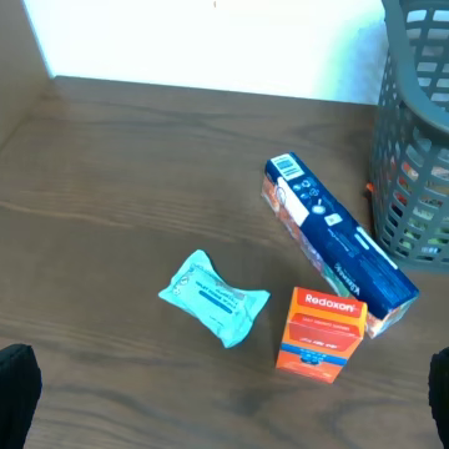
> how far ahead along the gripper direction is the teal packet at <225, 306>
0.324 m
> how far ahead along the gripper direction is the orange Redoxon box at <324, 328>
0.215 m
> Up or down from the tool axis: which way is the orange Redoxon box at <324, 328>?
Down
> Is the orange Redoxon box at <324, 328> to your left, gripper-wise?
Nope
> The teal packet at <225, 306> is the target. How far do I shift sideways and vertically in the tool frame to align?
0.009 m to the left; 0.230 m down
